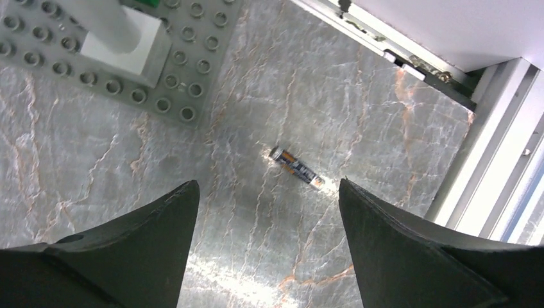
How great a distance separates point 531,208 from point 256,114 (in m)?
0.231

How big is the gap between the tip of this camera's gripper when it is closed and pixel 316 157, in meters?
0.062

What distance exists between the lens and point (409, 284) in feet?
0.245

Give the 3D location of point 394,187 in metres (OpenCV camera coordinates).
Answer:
(0.093, 0.024, 0.207)

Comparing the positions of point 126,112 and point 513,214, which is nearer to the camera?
point 126,112

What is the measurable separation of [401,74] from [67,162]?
24.0cm

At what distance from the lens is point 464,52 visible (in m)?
0.217

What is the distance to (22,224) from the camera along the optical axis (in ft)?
0.588

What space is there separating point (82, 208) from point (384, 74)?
0.229 metres

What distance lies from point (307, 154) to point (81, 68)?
155 mm

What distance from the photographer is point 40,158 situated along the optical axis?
178 mm

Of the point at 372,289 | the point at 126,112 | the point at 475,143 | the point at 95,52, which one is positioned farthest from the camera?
the point at 475,143

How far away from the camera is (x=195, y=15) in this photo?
6.85 inches

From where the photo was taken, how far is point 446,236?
74 millimetres

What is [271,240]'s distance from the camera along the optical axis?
0.651ft

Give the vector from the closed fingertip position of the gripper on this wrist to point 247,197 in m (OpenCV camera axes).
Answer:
(-0.015, 0.013, 0.045)

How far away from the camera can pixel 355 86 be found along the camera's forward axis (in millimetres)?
199

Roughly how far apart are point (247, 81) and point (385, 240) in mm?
138

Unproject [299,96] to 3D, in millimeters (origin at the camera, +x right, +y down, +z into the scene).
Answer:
(20, -41, 195)

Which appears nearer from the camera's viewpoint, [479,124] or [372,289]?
[372,289]

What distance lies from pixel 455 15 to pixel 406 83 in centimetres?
5.2

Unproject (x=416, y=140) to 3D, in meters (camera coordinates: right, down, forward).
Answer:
(0.110, -0.010, 0.207)

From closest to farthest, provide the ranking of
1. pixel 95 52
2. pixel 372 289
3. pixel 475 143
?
pixel 372 289
pixel 95 52
pixel 475 143

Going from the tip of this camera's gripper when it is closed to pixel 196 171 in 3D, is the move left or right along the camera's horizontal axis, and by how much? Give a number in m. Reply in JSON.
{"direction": "left", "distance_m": 0.049}

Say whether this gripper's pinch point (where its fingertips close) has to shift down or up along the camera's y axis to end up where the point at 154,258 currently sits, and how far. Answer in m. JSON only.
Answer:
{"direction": "down", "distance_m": 0.018}

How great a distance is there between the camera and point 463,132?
0.211 metres
